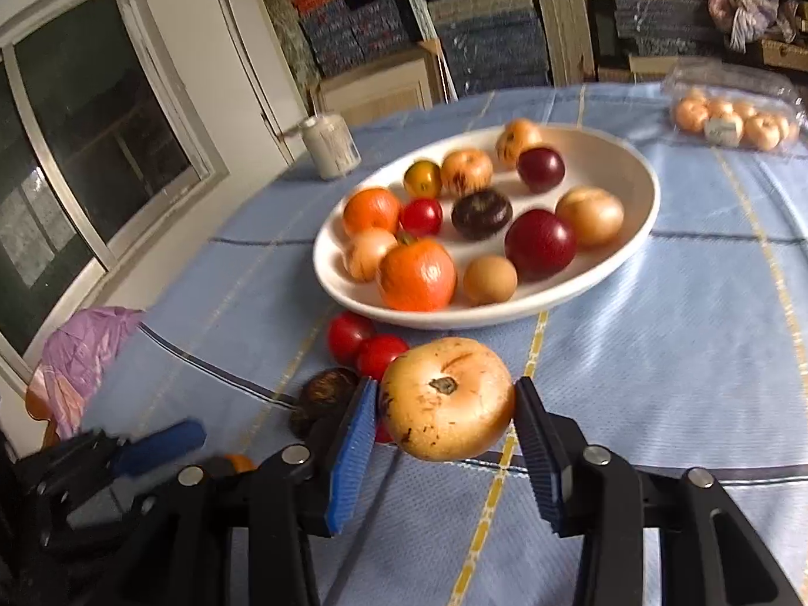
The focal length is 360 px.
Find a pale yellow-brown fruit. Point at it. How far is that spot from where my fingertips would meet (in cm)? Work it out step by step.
Where the fingertips would meet: at (447, 396), depth ≈ 12.9 cm
Pale yellow-brown fruit: at (448, 398), depth ≈ 10.8 cm
Ahead = object depth - fingertip depth = 10.8 - 12.9 = -2.1 cm
Right of the fingertips ≈ 0.0 cm
Down from the fingertips ≈ -0.5 cm
Distance = sqrt(ahead^2 + right^2 + down^2) = sqrt((-2.1)^2 + 0.0^2 + (-0.5)^2) = 2.2 cm
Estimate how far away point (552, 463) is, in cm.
7.7
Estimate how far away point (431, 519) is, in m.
0.14
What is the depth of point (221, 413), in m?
0.22
